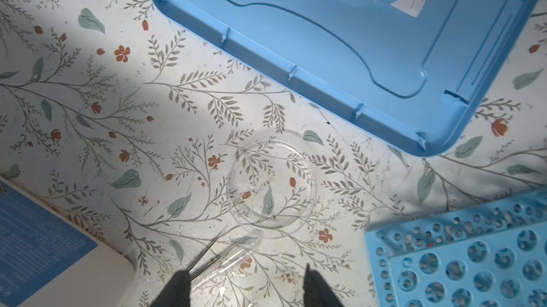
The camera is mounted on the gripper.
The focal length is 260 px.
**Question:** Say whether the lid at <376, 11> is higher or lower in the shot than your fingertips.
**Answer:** higher

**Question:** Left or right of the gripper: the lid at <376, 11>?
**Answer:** right

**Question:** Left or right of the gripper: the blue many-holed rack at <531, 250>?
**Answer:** right

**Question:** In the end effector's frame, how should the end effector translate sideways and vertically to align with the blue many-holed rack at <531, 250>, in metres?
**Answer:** 0.232 m right and 0.082 m down

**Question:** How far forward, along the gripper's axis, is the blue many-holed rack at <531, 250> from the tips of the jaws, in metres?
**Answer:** around 0.082 m

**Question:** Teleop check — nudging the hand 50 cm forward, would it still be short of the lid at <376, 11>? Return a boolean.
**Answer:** false

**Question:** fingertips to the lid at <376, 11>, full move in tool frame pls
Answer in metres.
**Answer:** 0.129 m right, 0.079 m up and 0.213 m forward

